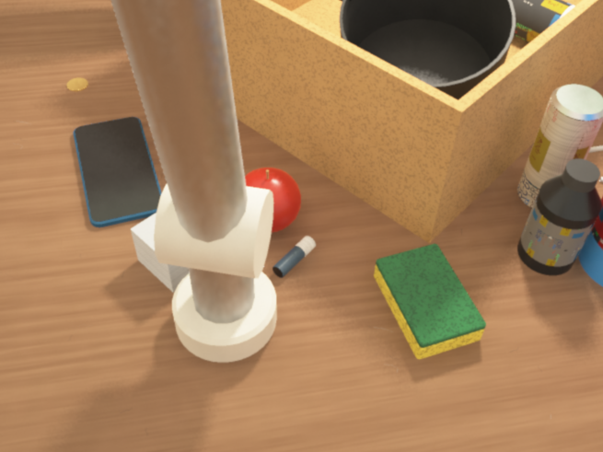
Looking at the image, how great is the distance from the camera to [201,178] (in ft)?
1.428

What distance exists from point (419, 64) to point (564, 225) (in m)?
0.248

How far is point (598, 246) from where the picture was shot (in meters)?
0.648

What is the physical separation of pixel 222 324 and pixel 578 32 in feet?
1.534

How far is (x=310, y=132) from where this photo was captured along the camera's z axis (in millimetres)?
732

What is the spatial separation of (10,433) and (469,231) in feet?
1.509

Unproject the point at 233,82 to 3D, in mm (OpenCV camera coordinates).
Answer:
(-77, -162, 781)

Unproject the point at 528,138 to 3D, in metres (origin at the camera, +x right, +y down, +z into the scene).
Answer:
(0.258, -0.099, 0.776)

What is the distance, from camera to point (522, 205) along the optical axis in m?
0.735

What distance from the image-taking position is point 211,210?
18.39 inches

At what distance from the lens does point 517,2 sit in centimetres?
89.8

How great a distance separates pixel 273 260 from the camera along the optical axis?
679 mm

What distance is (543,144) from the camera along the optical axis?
2.206ft

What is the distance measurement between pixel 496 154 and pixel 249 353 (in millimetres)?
328

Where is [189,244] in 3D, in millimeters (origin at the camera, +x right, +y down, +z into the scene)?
(-81, 13, 505)

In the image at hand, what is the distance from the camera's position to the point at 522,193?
0.729 meters
